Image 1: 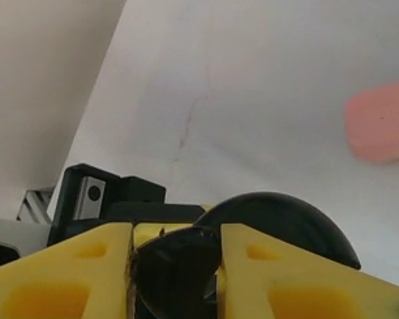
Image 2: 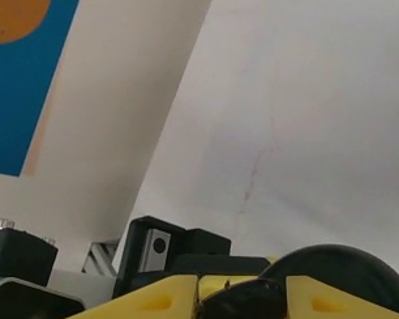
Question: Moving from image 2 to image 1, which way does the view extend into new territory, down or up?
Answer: Down

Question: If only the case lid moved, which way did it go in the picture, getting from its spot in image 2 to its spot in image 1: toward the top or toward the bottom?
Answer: Toward the top

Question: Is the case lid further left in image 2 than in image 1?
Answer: No

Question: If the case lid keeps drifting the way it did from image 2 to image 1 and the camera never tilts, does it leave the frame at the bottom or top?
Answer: Top

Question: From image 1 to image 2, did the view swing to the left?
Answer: Yes

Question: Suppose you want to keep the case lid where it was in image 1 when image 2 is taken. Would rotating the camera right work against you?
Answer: No

